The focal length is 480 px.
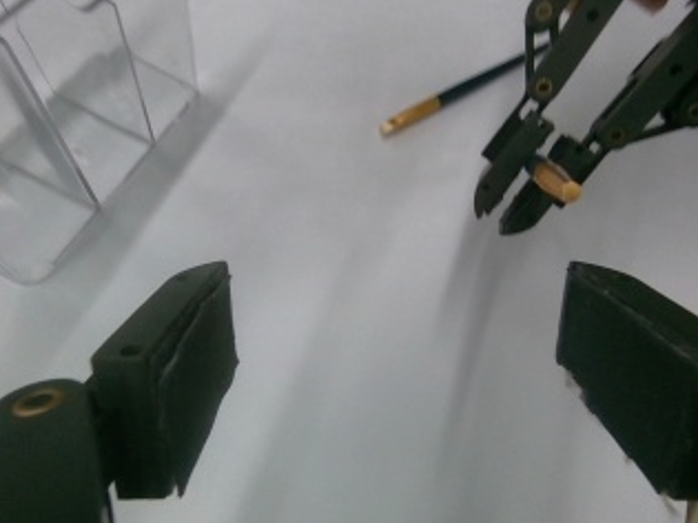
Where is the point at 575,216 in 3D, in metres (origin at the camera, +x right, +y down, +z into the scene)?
(0.125, -0.025, 0.266)

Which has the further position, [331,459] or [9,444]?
[331,459]

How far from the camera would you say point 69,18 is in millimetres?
145

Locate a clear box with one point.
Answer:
[23, 118]

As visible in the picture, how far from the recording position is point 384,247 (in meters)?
0.24

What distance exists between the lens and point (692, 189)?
0.956ft

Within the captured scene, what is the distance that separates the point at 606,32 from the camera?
1.096 feet

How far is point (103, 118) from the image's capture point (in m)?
0.18

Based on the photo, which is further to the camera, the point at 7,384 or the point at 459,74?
the point at 459,74

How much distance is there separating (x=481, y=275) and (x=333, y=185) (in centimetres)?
8.7

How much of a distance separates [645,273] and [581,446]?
10.6 cm

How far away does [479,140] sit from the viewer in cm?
27.4

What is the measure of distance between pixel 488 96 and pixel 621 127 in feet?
0.49

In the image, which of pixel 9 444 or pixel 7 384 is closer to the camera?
pixel 9 444

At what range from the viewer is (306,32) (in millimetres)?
282

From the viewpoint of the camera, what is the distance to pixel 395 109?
0.27 metres

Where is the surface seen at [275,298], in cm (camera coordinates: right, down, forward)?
(-3.3, 1.6, 21.5)

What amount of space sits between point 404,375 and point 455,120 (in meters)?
0.15
